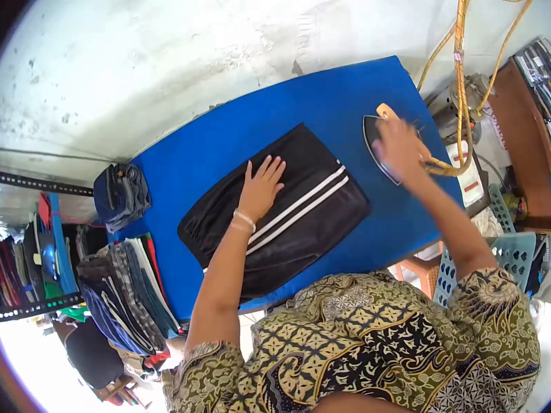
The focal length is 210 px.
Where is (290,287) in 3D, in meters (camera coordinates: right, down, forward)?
(0.038, 0.217, 0.540)

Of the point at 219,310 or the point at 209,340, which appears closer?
the point at 209,340

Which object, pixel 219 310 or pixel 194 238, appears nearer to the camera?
pixel 219 310

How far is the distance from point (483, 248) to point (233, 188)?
55.7 cm

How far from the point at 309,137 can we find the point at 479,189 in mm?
627

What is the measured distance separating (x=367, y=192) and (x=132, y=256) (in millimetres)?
701

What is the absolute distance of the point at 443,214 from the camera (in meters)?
0.28

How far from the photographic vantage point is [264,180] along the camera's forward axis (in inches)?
19.46

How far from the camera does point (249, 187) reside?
19.25 inches

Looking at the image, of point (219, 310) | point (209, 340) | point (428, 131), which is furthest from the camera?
point (428, 131)

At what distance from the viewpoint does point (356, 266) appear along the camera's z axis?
50.4 centimetres

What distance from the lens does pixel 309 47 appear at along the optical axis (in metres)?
0.41

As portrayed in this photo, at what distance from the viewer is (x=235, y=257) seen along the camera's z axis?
1.195ft

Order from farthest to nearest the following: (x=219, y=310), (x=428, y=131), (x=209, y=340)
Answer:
1. (x=428, y=131)
2. (x=219, y=310)
3. (x=209, y=340)

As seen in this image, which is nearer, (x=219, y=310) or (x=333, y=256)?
(x=219, y=310)

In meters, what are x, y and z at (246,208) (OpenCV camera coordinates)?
(-0.062, 0.005, 0.457)

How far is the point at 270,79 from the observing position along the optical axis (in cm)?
51.7

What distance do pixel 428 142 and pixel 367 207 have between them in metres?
0.27

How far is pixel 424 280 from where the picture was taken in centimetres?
74.9

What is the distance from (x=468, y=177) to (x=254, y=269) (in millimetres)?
738

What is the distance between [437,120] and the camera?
2.827 feet

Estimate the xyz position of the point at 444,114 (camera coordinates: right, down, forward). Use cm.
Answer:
(94.7, -51.7, 82.9)

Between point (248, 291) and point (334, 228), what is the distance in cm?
26.9
